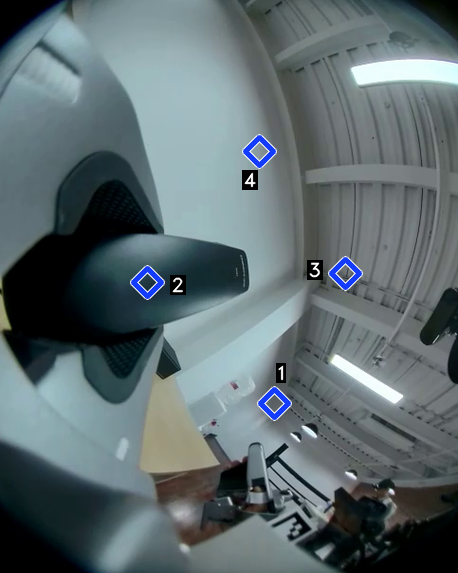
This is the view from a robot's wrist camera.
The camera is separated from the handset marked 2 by 0.1 meters.
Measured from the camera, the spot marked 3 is 1.5 meters away.
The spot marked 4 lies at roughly 0.9 meters from the camera.
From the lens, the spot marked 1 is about 3.5 meters away.
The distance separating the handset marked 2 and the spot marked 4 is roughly 1.5 meters.
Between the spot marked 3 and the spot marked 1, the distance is 4.1 meters.
